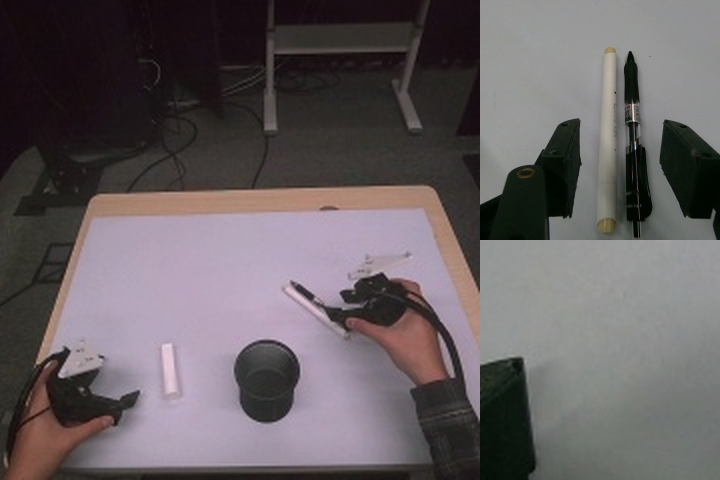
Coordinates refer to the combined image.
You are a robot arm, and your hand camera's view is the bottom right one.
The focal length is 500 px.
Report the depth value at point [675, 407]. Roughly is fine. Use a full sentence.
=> The estimated depth of point [675, 407] from the camera is 4 inches.
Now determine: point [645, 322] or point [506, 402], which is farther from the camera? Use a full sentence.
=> Of point [645, 322] and point [506, 402], the more remote from the camera is point [645, 322].
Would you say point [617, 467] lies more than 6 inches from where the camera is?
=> no
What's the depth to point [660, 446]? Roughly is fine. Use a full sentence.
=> The estimated depth of point [660, 446] from the camera is 4 inches.
